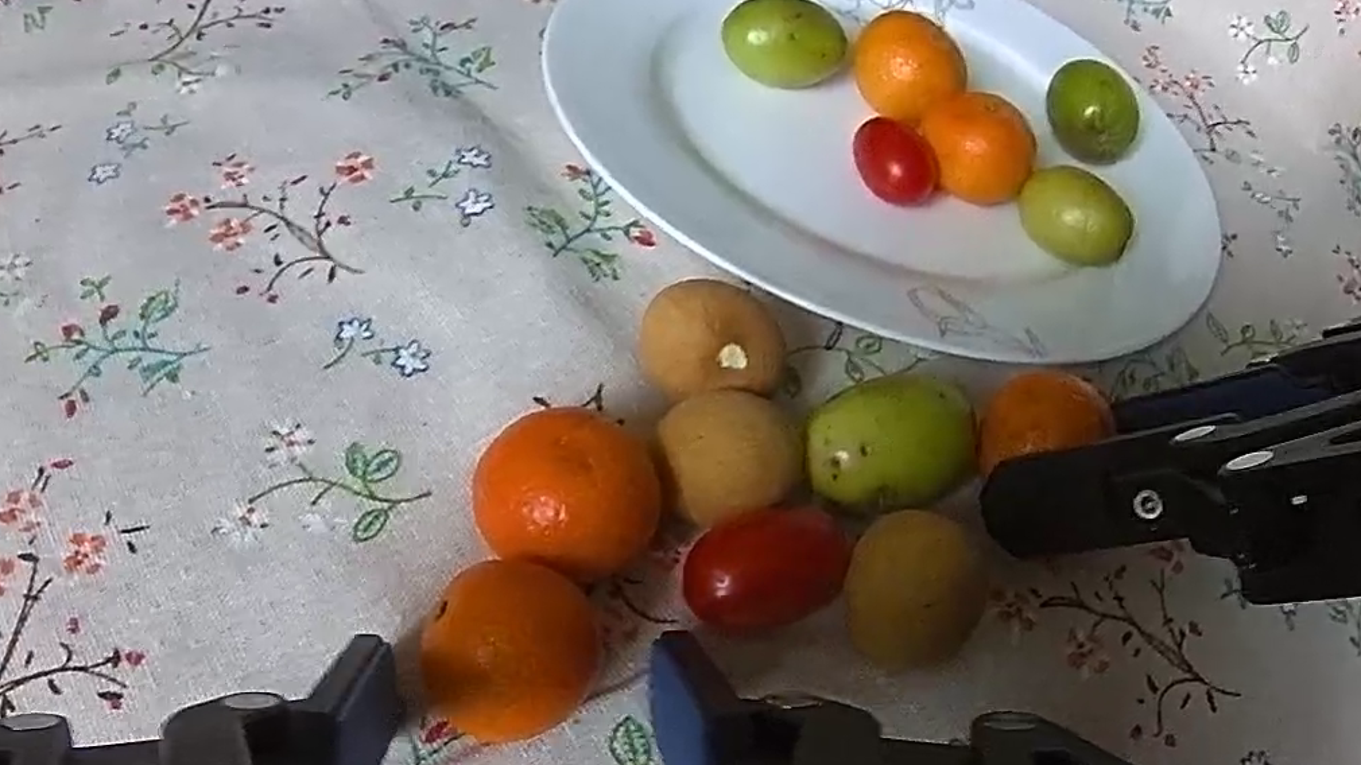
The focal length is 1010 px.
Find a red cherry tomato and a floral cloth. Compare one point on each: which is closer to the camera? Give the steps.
Red cherry tomato: at (763, 570), depth ~ 16.5 cm
Floral cloth: at (89, 357), depth ~ 20.9 cm
Compare the depths: 16.5 < 20.9
Closer to the camera: red cherry tomato
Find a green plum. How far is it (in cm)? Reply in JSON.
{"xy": [784, 42], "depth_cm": 25.7}
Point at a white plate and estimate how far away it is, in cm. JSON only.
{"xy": [740, 169], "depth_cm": 24.7}
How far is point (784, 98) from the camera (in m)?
0.269
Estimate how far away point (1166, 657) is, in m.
0.169
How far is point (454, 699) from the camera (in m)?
0.148
